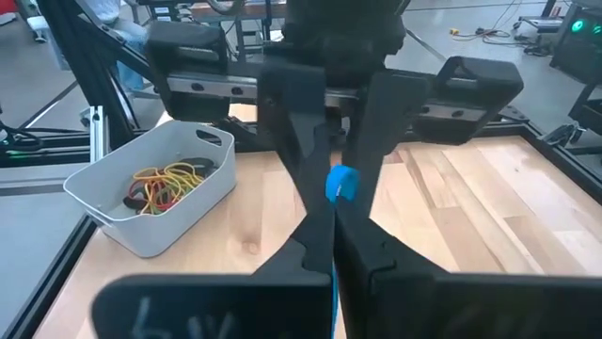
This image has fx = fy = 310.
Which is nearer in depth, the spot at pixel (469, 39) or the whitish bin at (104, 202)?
The whitish bin at (104, 202).
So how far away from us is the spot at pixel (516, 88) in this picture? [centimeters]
14.6 centimeters.
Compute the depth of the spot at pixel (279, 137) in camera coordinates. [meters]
0.154 meters.
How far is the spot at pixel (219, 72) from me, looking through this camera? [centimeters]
15.4 centimeters.
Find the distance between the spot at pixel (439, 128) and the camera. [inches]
7.2 inches.
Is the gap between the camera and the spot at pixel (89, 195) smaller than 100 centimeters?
Yes.
